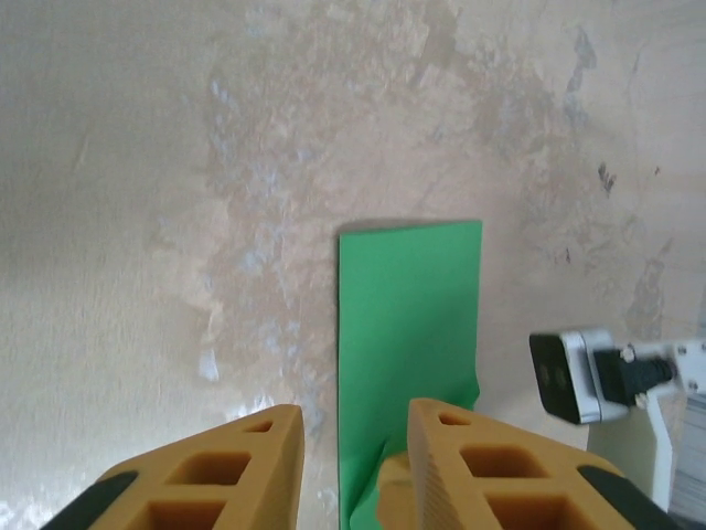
the spot at pixel 670,425 camera range (centimeters) = 51.9
distance from camera to the spot at pixel 27,97 (centimeters) = 11.1
lens-to-spot at pixel 567,317 distance (centimeters) = 31.0
the spot at pixel 195,114 z distance from camera (centimeters) = 13.7
the spot at pixel 626,114 z-depth (centimeters) = 32.7
d(the spot at pixel 27,97, the spot at pixel 567,317) (centimeters) = 32.5
the spot at pixel 189,209 depth estimate (centimeters) = 14.0
the spot at pixel 275,469 distance from viewpoint (centimeters) = 6.6
